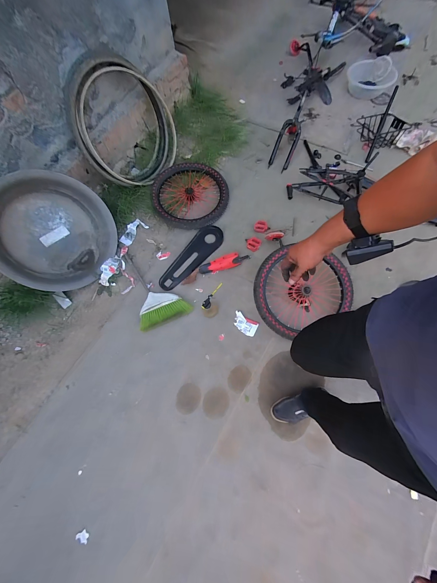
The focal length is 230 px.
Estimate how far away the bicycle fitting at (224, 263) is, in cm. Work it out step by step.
Endpoints: (198, 271), (250, 256)
Actual size ≈ 31.1 cm
Apparent size = √((250 - 198)² + (271 - 256)²) = 54 px
Depth = focal length × actual size / apparent size = 230 × 31.1 / 54 = 132.5 cm
